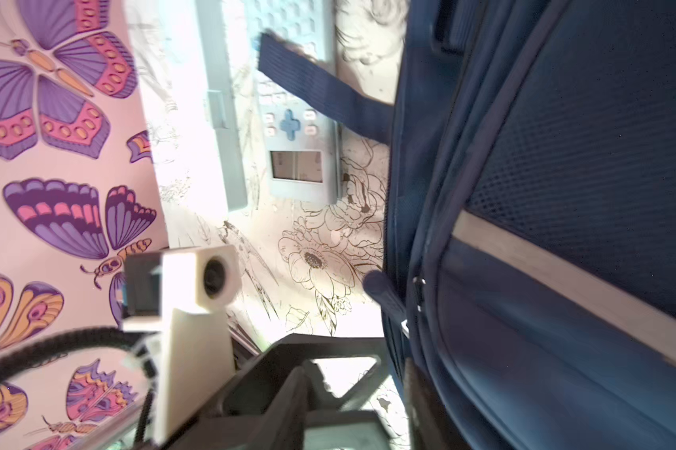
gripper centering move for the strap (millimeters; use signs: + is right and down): (-24, -85)
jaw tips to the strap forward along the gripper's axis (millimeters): 145
